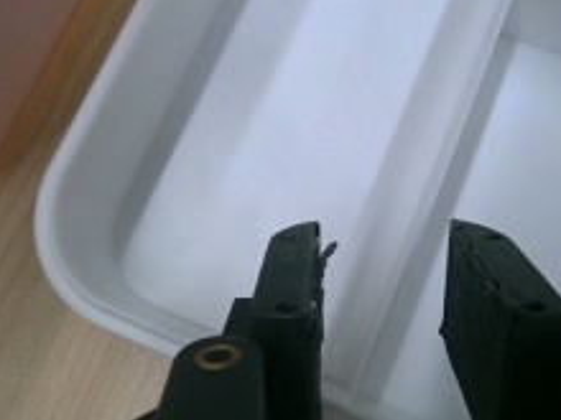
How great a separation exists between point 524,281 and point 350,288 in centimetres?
6.6

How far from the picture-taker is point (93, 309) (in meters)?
0.117

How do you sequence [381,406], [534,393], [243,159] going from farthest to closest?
[243,159], [381,406], [534,393]

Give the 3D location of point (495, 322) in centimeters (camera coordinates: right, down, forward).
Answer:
(3.0, 1.6, 7.5)

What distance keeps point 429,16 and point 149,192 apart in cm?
9.2

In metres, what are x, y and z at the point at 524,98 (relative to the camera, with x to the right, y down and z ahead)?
(0.066, -0.031, 0.147)

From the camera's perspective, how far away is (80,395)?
141 millimetres

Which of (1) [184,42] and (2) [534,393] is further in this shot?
(1) [184,42]

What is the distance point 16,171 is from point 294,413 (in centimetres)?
11.7

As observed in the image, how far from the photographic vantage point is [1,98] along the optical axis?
14.8 centimetres

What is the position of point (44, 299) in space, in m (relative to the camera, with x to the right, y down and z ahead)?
(-0.061, 0.023, 0.148)

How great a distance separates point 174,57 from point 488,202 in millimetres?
89

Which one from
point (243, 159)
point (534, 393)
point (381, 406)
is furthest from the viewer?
point (243, 159)

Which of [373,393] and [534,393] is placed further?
[373,393]

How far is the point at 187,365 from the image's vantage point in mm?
68

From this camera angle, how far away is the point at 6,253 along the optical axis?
6.00 inches

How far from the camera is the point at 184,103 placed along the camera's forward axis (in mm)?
154

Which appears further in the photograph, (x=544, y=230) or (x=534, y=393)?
(x=544, y=230)

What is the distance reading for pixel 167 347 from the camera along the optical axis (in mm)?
114

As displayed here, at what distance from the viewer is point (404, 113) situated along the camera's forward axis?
149mm

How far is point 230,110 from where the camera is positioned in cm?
15.5

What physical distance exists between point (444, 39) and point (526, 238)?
0.195ft
